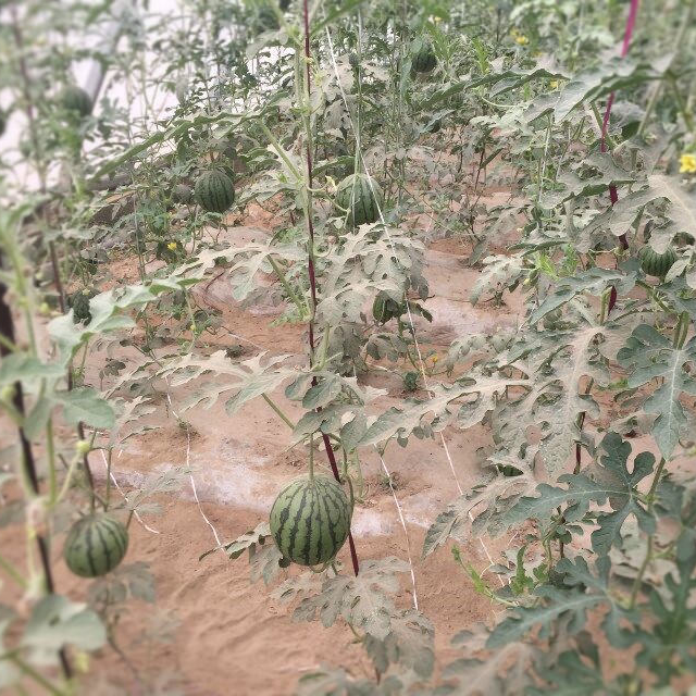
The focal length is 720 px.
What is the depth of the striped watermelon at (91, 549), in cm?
170.2
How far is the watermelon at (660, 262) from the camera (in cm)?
314.3
